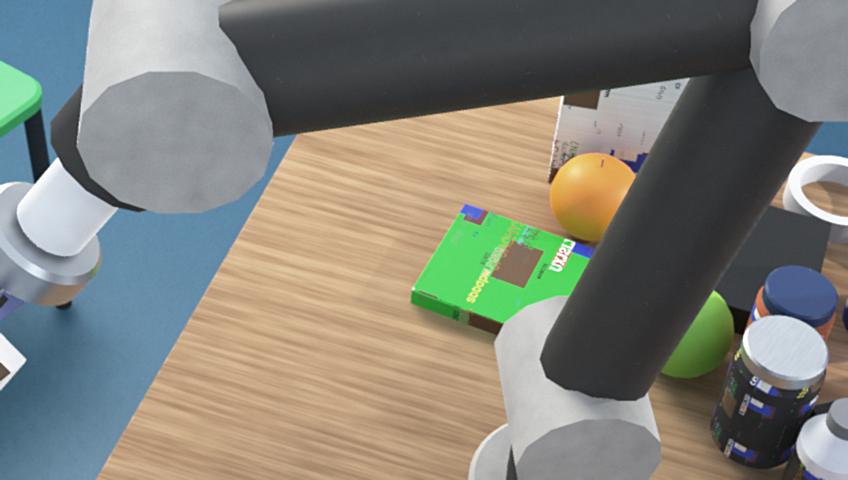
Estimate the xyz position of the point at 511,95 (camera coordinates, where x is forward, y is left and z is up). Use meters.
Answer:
(0.775, -0.047, 0.078)

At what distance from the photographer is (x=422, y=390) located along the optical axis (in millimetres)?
1195

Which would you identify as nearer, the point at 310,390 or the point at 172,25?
the point at 172,25

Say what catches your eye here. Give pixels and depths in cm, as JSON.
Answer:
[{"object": "jar", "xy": [769, 391], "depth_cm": 109.1}]

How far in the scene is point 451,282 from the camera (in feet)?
4.135

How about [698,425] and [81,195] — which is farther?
[698,425]

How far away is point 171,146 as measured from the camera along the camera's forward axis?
0.760 meters

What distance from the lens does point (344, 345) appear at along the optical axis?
48.19 inches

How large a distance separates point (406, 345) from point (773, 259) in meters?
0.342

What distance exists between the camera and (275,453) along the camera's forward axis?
3.741ft

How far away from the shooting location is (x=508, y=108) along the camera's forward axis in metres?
1.460

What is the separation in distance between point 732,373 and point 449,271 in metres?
0.276

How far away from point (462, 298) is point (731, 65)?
1.692 ft

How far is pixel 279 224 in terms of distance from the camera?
1.321 metres

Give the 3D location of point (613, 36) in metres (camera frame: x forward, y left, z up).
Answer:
(0.750, -0.099, 0.107)

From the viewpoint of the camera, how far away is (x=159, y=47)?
737 mm

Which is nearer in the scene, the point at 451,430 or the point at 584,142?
the point at 451,430

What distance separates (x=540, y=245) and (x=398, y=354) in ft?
0.578
